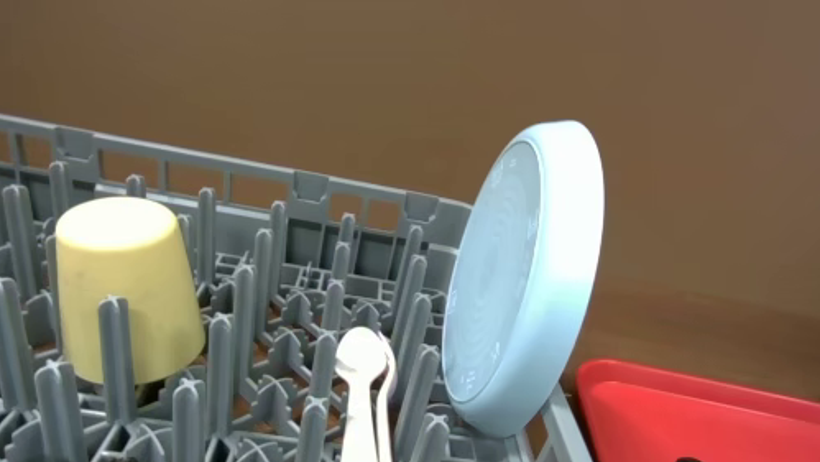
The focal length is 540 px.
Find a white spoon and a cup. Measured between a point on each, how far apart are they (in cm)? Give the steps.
White spoon: pixel (363, 431), depth ≈ 29.2 cm
Cup: pixel (128, 291), depth ≈ 26.2 cm
Offset across the image ≈ 13.6 cm
Depth offset = 29.2 - 26.2 = 3.0 cm
Total distance = √(offset across the image² + depth offset²) = √(13.6² + 3.0²) = 13.9 cm
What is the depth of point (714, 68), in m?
0.53
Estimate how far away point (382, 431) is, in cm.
29.5
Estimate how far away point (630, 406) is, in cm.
42.1
